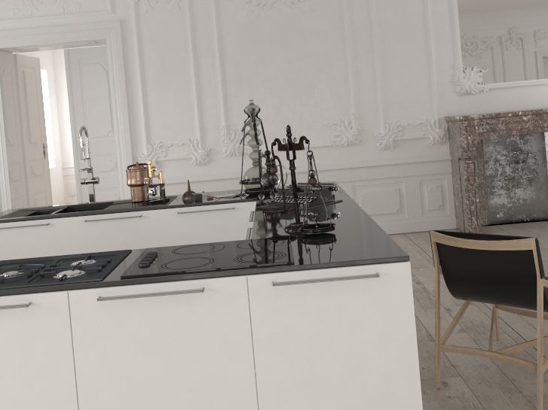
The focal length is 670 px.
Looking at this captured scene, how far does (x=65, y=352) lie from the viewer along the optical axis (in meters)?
2.42

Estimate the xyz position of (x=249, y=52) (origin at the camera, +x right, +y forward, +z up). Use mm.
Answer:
(-263, 7143, 1667)

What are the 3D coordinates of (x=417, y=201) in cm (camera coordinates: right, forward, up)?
(157, 737, 4)

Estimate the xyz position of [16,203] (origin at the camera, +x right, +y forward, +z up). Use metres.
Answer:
(-2.94, 7.62, 0.02)

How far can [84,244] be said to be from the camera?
4438mm

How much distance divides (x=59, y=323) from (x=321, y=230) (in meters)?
1.12

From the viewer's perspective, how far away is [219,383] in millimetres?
2437

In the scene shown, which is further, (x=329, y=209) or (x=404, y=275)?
(x=329, y=209)

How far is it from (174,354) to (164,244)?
207cm

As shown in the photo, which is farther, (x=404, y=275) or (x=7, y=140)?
(x=7, y=140)

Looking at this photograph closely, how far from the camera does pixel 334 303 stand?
94.7 inches

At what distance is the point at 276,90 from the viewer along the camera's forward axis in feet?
23.6

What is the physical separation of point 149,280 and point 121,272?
7.0 inches

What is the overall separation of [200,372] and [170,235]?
208 centimetres

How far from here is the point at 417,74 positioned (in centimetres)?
719

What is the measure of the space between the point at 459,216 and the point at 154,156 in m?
3.36

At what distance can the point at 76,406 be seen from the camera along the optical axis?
2447 millimetres

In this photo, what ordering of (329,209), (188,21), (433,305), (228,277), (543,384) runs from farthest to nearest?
(188,21) > (433,305) > (329,209) > (543,384) > (228,277)

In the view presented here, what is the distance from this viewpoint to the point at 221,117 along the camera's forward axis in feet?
23.7

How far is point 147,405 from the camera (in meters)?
2.45

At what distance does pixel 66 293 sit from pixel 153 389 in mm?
457

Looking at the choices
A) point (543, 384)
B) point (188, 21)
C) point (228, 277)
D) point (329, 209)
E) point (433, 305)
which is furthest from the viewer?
point (188, 21)
